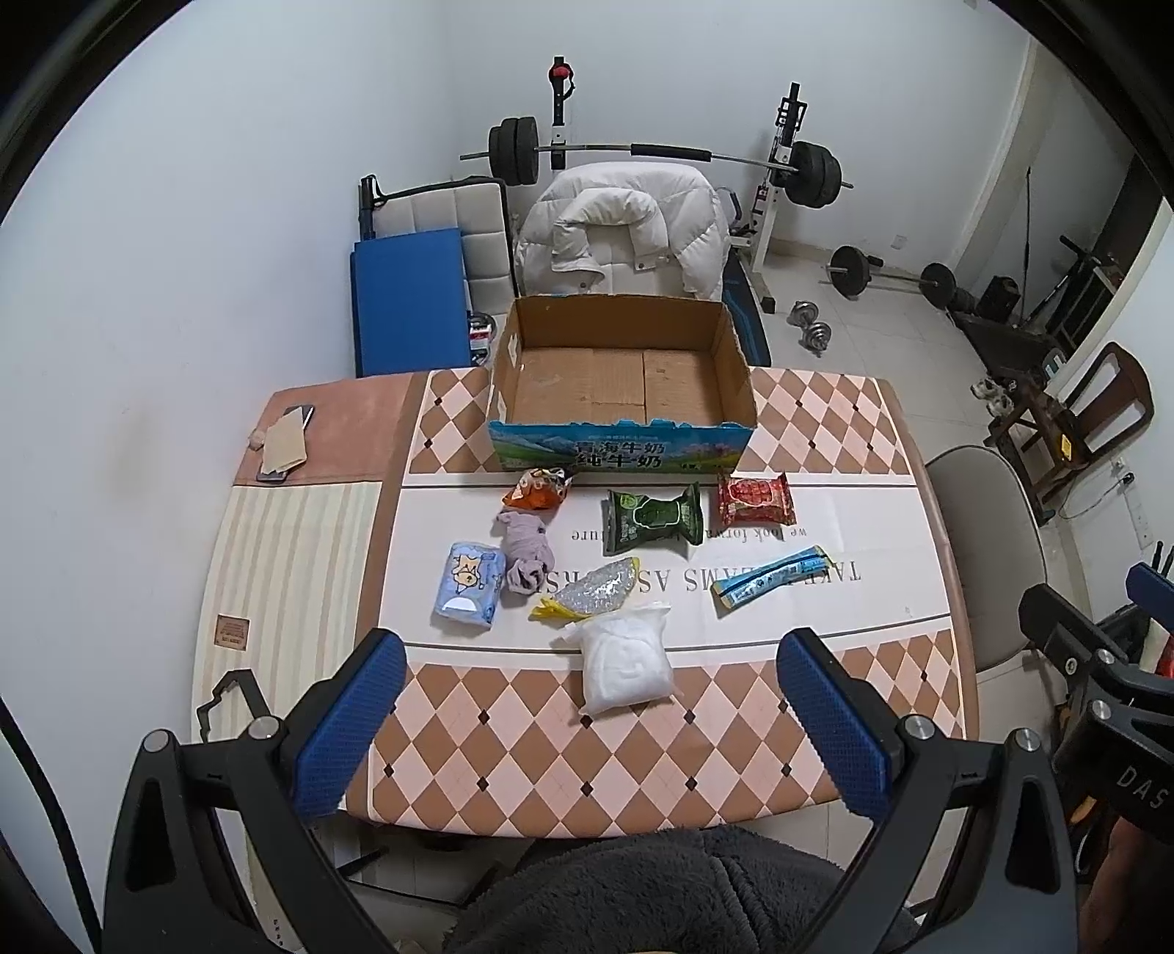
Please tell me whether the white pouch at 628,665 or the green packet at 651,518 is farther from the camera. green packet
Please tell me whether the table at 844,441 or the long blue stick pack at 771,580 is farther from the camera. table
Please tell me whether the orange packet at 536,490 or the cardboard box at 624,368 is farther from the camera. cardboard box
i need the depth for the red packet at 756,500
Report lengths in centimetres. 58
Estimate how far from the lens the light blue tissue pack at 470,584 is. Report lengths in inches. 21
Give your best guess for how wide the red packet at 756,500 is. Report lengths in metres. 0.07
